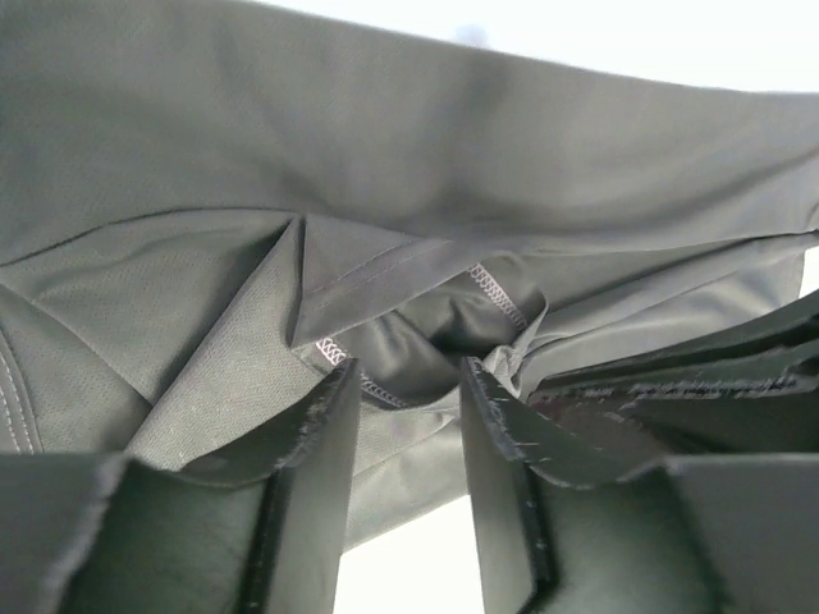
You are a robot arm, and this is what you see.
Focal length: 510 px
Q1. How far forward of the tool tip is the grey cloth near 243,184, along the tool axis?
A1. Along where the gripper points, the separation between its tips and the grey cloth near 243,184 is 5.1 cm.

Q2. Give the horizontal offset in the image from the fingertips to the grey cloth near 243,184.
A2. Taken left-right from the claw, the grey cloth near 243,184 is located 5.3 cm left.

